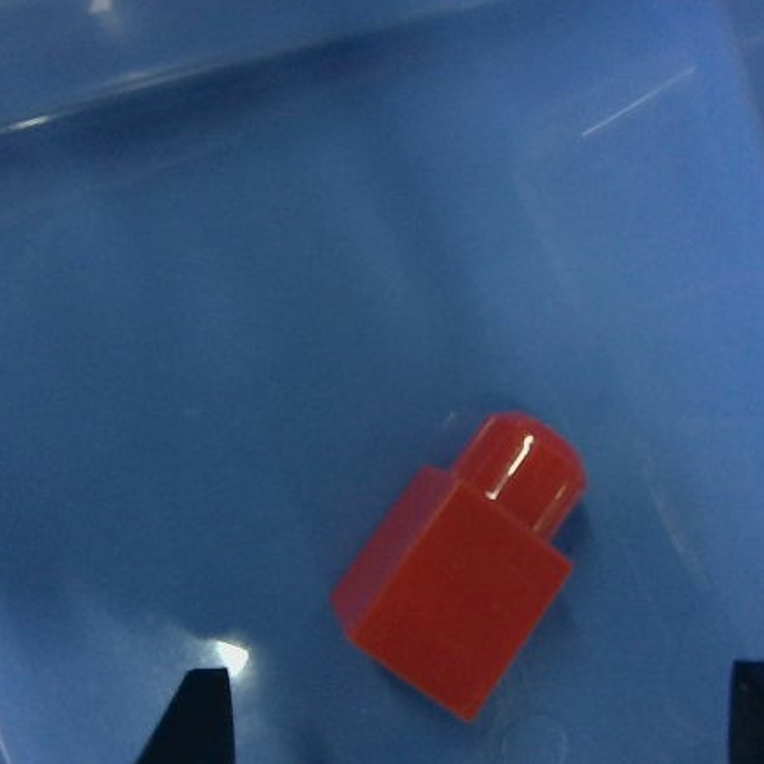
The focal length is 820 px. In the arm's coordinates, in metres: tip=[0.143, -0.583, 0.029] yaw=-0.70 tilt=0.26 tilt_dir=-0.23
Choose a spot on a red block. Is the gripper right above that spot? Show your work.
Red block: pixel (461, 572)
Where the gripper would land: (473, 679)
Gap right in the image ≈ -0.002 m
Gap up in the image ≈ 0.021 m
Image right, in the arm's axes = (cos(yaw), sin(yaw)) = (cos(-0.70), sin(-0.70)) = (0.765, -0.644)
Image up, in the arm's axes = (-sin(yaw), cos(yaw)) = (0.644, 0.765)
Move = gap right × image right + gap up × image up = -0.002 × (0.765, -0.644) + 0.021 × (0.644, 0.765) = (0.012, 0.017) m
New position = tip + move = (0.143, -0.583) + (0.012, 0.017) = (0.155, -0.566) m
Length of the move = √(0.012² + 0.017²) = 0.021 m
Lined up (within 0.02 m)? 0.021 ≥ 0.02, so no
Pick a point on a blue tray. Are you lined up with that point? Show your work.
Blue tray: pixel (214, 240)
Where the gripper would land: (473, 679)
Gap right in the image ≈ -0.049 m
Gap up in the image ≈ 0.091 m
Image right, in the arm's axes = (cos(yaw), sin(yaw)) = (cos(-0.70), sin(-0.70)) = (0.765, -0.644)
Image up, in the arm's axes = (-sin(yaw), cos(yaw)) = (0.644, 0.765)
Move = gap right × image right + gap up × image up = -0.049 × (0.765, -0.644) + 0.091 × (0.644, 0.765) = (0.021, 0.101) m
New position = tip + move = (0.143, -0.583) + (0.021, 0.101) = (0.164, -0.482) m
Length of the move = √(0.021² + 0.101²) = 0.103 m
Lined up (within 0.02 m)? 0.103 ≥ 0.02, so no
